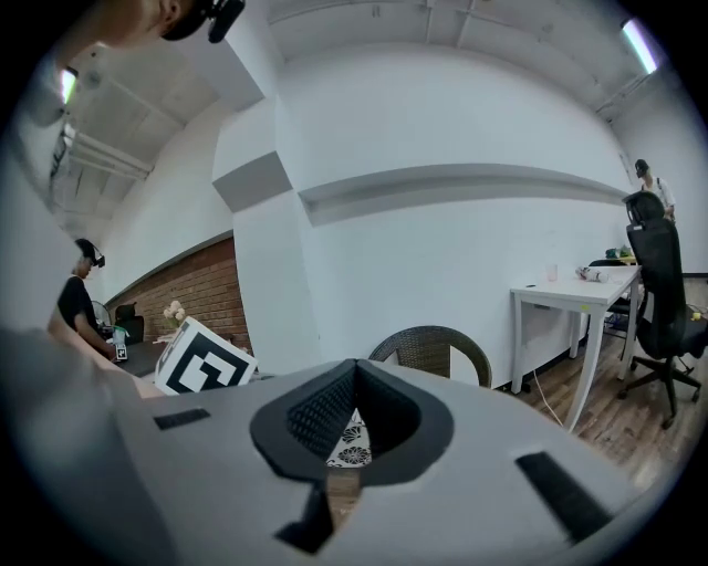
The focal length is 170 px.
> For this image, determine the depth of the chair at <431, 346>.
79.0 cm.
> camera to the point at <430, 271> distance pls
87.5 cm.
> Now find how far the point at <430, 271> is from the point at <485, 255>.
36.1 cm.
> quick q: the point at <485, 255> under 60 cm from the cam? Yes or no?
No.
